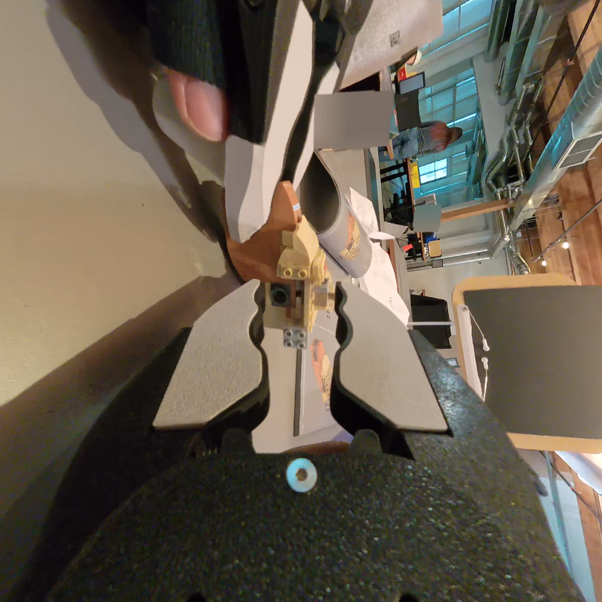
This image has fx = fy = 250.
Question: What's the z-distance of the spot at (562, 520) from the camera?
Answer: 4.573 meters

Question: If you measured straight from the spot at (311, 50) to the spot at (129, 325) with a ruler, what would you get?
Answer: 0.127 meters

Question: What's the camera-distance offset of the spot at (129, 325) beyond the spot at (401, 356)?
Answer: 0.020 meters

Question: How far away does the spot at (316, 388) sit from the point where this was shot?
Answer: 0.235 meters

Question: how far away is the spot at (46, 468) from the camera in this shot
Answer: 0.078 meters

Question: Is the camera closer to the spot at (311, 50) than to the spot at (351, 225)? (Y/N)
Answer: Y

